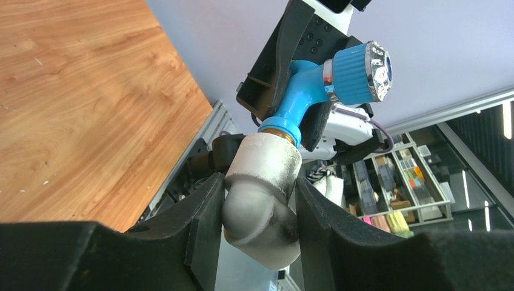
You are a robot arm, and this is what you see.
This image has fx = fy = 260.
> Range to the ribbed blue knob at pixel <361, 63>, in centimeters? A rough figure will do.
Maybe 15 cm.
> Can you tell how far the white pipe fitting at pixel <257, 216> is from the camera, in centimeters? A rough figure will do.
12 cm, roughly.
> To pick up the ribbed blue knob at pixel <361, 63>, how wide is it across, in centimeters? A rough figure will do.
Close to 3 cm.
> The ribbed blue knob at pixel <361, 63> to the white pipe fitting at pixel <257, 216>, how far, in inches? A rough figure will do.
Just about 4 in.
